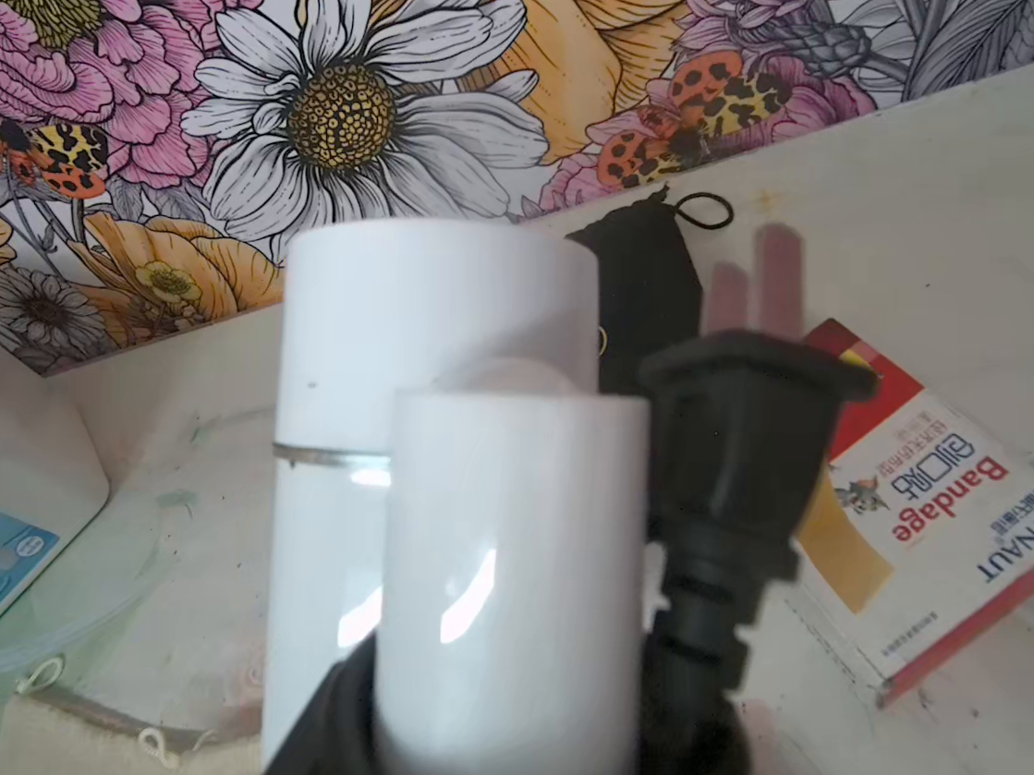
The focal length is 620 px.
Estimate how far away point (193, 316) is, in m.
0.682
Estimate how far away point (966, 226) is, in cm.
37.4
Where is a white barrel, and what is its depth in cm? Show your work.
Position in the image: (510, 632)
Opposite edges: (383, 615), (641, 624)
Size in pixels = √((641 - 383)² + (624 - 615)²) = 258 px
Physical size ≈ 3.0 cm
Distance from the camera = focal length × physical size / size in pixels = 620 × 3.0 / 258 = 7.2 cm
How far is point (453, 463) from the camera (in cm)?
7.0
